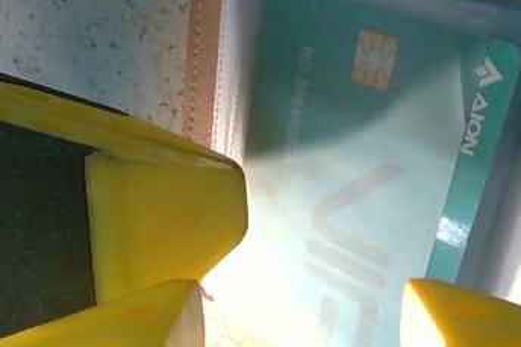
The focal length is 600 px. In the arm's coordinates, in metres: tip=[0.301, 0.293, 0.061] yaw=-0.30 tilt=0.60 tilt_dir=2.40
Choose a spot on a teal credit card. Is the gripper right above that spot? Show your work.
Teal credit card: pixel (362, 114)
Where the gripper would land: (391, 224)
Gap right in the picture ≈ -0.006 m
Gap up in the picture ≈ 0.023 m
Picture right, in the arm's axes = (cos(yaw), sin(yaw)) = (cos(-0.30), sin(-0.30)) = (0.955, -0.296)
Picture up, in the arm's axes = (-sin(yaw), cos(yaw)) = (0.296, 0.955)
Move = gap right · picture right + gap up · picture up = -0.006 · (0.955, -0.296) + 0.023 · (0.296, 0.955) = (0.001, 0.024) m
New position = tip + move = (0.301, 0.293) + (0.001, 0.024) = (0.302, 0.317) m
Length of the move = √(0.001² + 0.024²) = 0.024 m
Lined up (within 0.02 m)? 0.024 ≥ 0.02, so no
